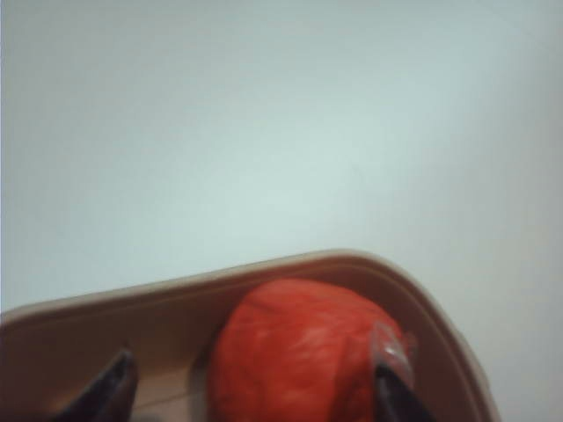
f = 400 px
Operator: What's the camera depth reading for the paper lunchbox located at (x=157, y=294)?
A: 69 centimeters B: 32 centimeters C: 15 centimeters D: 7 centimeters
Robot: C
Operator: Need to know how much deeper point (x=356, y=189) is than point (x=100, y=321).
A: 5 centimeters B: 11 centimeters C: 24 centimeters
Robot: B
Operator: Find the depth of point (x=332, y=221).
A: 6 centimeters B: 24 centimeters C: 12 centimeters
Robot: B
